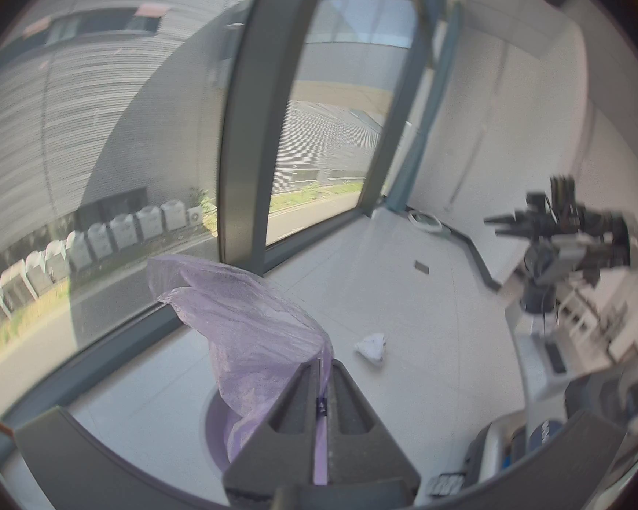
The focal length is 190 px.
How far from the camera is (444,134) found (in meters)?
1.82

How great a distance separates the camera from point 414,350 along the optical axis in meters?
0.64

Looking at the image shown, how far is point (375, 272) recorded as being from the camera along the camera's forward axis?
1.01 meters

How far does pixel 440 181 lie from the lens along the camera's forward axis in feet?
6.79

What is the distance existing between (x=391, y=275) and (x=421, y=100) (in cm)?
210.4

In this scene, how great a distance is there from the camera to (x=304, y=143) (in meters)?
0.76

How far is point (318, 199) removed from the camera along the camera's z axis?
111.4cm

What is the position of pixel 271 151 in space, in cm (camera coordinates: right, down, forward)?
(-11.3, -24.9, 42.0)

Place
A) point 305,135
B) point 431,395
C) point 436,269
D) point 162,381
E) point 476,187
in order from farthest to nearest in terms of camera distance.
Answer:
point 476,187, point 436,269, point 305,135, point 431,395, point 162,381

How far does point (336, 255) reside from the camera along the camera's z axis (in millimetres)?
1057

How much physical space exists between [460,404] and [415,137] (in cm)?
237.5

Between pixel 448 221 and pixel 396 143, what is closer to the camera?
pixel 396 143

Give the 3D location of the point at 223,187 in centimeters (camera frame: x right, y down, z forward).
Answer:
(-27.8, -20.1, 50.5)

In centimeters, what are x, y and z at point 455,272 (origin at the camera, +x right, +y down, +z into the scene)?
(108.7, 12.8, 131.4)

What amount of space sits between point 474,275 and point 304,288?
1554 mm

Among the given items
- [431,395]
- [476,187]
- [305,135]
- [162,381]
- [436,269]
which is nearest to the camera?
[162,381]

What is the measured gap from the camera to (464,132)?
5.541ft

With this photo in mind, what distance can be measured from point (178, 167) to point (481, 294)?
1.81 meters

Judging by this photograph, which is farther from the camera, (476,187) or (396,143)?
(476,187)

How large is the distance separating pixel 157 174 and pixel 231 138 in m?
0.21

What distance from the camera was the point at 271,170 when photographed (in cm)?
45.4

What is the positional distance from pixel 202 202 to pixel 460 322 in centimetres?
125.0

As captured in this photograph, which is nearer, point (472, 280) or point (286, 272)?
point (286, 272)
